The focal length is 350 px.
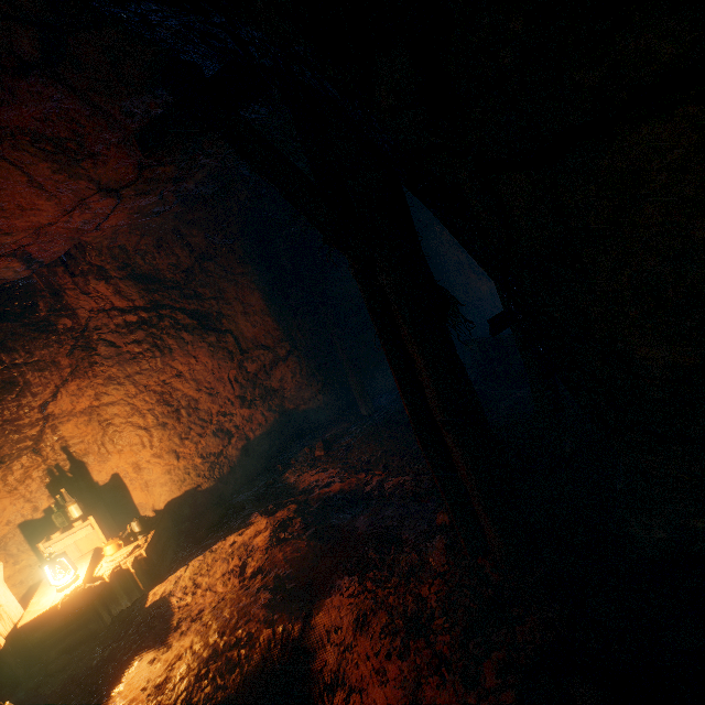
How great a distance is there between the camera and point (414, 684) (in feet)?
7.72

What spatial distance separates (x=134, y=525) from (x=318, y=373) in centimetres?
412

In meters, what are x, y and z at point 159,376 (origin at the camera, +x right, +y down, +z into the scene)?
(-3.29, 0.40, 6.00)

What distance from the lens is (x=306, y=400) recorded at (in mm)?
7684

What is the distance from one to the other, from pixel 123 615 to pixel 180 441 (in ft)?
8.34

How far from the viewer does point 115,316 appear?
5648 mm

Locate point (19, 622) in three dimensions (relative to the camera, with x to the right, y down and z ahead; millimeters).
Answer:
(-3565, 2893, 3771)

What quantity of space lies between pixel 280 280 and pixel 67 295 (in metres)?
3.40

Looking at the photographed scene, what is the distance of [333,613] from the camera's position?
3051mm

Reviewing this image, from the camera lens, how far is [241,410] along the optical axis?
6.86 metres

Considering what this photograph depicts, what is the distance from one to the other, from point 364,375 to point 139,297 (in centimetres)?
476

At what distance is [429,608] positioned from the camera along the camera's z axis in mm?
2768

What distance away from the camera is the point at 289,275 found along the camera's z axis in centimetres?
705

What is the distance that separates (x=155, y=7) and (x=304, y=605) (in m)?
4.40

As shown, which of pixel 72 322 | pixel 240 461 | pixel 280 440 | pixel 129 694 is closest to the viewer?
pixel 129 694

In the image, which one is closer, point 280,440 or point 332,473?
point 332,473

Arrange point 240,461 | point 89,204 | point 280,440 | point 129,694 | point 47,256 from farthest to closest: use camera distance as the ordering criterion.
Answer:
point 280,440
point 240,461
point 47,256
point 89,204
point 129,694

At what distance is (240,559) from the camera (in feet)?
13.9

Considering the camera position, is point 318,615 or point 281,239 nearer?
point 318,615

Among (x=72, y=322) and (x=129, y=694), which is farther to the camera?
(x=72, y=322)

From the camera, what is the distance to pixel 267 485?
19.8 feet

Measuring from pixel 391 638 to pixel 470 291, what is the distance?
869cm

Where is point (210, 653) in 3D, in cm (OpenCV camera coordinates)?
(-119, 254, 297)
